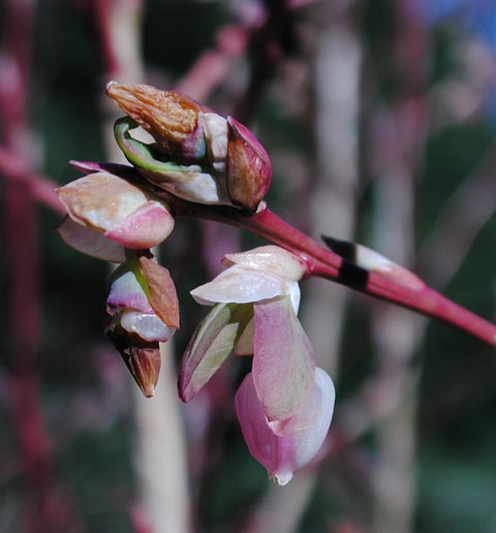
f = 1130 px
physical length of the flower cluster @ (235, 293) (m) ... 0.024
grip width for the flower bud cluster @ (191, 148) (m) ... 0.005
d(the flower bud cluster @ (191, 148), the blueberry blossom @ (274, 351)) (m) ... 0.013
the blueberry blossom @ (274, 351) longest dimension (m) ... 0.014
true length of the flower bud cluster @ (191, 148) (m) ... 0.010
